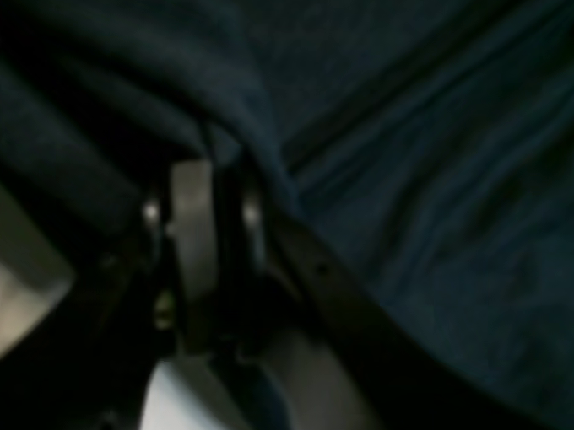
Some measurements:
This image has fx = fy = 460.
Find the distance between the surface at (78,174) and the camera.
13.7 centimetres
distance camera the surface at (130,98)
13.6 centimetres
The surface at (78,174) to the surface at (24,255), how far?
5.3 centimetres
How far away does the surface at (24,255) sit from the point where this was shot?
16.4 centimetres
Estimate how far the surface at (345,28) lies from the surface at (473,100) in the physical scene.
5.1 centimetres
The surface at (178,402): more than 20 centimetres from the lens or not? Answer yes or no.
No
In this photo, does the surface at (345,28) lie less than 10 centimetres from the point the shot was taken from? Answer yes or no.
No
From the camera, how far is the surface at (394,115)?
16.3 centimetres
